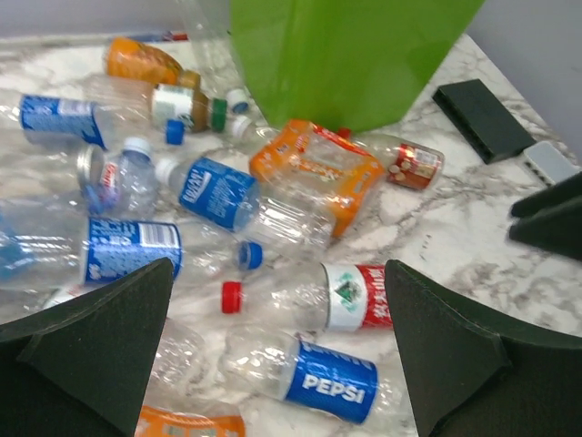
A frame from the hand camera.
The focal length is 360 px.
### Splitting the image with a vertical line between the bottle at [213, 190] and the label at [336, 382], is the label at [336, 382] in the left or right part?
Right

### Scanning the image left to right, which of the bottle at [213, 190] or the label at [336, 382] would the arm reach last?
The label

